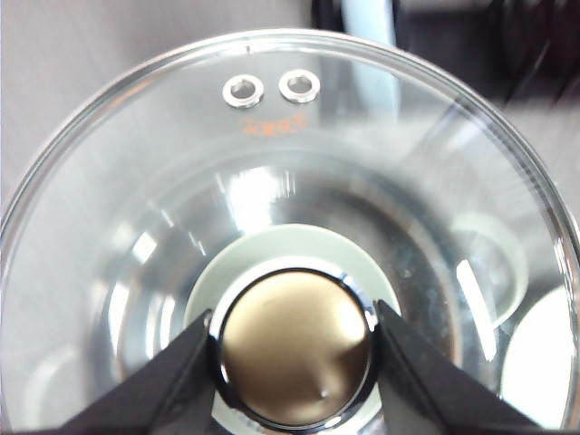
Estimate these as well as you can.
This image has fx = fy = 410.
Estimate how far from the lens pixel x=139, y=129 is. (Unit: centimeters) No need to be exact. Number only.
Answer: 19
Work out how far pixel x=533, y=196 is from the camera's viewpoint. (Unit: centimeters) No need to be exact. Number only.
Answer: 18
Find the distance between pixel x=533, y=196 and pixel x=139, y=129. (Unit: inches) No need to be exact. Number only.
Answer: 7
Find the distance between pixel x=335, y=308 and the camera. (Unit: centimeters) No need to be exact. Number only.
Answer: 11
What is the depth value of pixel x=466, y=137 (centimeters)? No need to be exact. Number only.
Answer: 19
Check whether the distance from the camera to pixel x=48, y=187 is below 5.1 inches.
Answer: no
